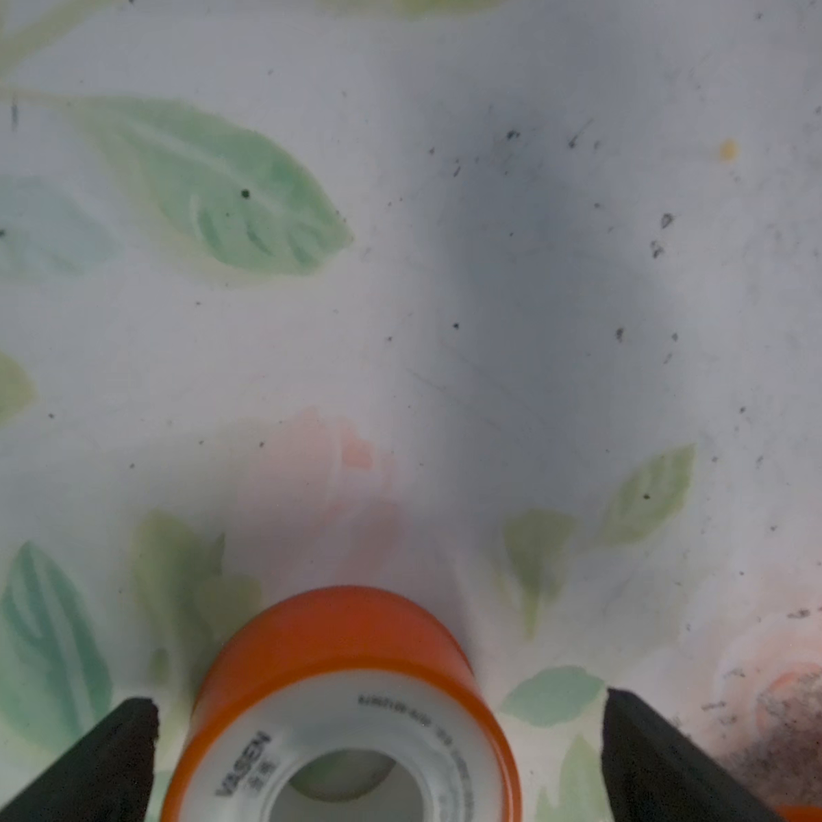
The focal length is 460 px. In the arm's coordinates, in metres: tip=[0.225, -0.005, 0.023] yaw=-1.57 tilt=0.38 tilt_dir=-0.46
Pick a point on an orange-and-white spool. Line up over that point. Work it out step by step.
Orange-and-white spool: at (343, 672)
Spot straight below the gripper: (376, 701)
Gap right in the picture ~ -0.007 m
Gap up in the picture ~ 0.011 m
Picture right, in the arm's axes = (cos(yaw), sin(yaw)) = (cos(-1.57), sin(-1.57)) = (0.001, -1.000)
Picture up, in the arm's axes = (-sin(yaw), cos(yaw)) = (1.000, 0.001)
Move = gap right * picture right + gap up * picture up = -0.007 * (0.001, -1.000) + 0.011 * (1.000, 0.001) = (0.011, 0.007) m
Goal = tip + move = (0.225, -0.005) + (0.011, 0.007) = (0.236, 0.002) m
Length of the move = sqrt(0.011**2 + 0.007**2) = 0.013 m
Lined up already (within 0.02 m)? 0.013 < 0.02, so yes
